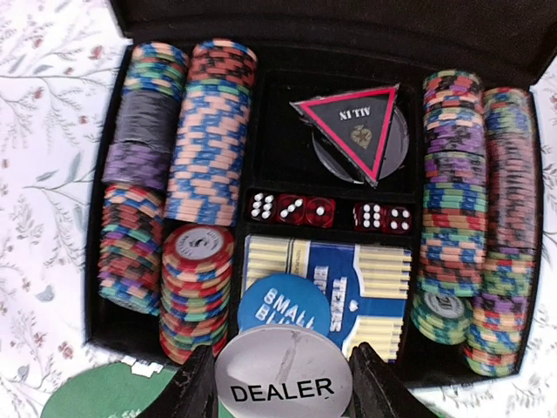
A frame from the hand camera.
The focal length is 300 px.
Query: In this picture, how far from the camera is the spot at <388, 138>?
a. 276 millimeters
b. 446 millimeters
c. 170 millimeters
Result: c.
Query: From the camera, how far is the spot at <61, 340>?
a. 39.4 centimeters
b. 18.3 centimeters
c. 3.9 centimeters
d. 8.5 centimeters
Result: b.
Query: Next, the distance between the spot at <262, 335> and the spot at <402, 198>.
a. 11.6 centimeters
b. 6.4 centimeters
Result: a.
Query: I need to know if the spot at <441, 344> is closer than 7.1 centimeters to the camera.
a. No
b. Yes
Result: a.
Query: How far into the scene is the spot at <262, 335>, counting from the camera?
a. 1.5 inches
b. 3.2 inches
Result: b.
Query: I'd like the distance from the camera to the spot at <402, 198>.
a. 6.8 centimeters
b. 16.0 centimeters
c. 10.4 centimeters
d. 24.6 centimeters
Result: b.
